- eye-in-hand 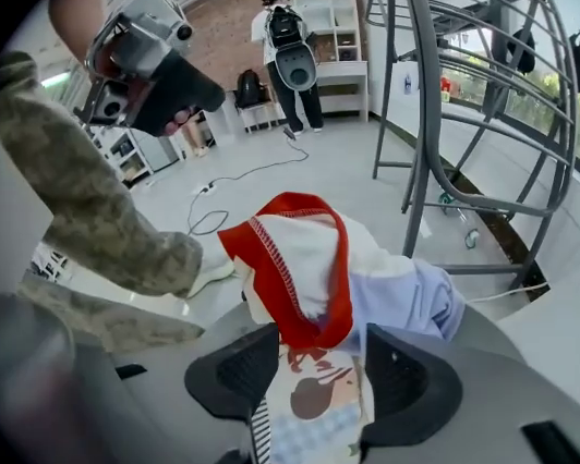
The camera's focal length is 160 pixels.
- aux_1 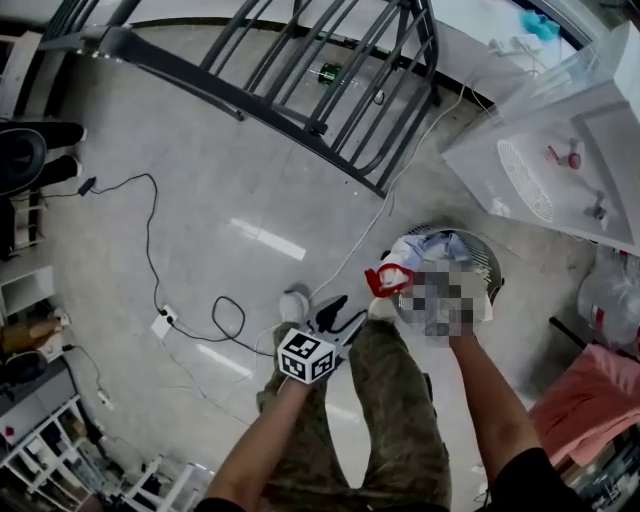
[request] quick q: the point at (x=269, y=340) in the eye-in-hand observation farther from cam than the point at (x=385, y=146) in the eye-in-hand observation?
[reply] no
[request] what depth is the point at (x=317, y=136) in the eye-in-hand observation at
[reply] approximately 60.9in
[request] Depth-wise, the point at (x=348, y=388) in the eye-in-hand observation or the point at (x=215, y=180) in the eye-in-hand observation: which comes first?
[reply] the point at (x=348, y=388) in the eye-in-hand observation
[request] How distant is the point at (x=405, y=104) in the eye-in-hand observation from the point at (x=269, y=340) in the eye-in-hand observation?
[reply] approximately 69.4in
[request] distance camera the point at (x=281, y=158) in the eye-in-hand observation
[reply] approximately 49.8in
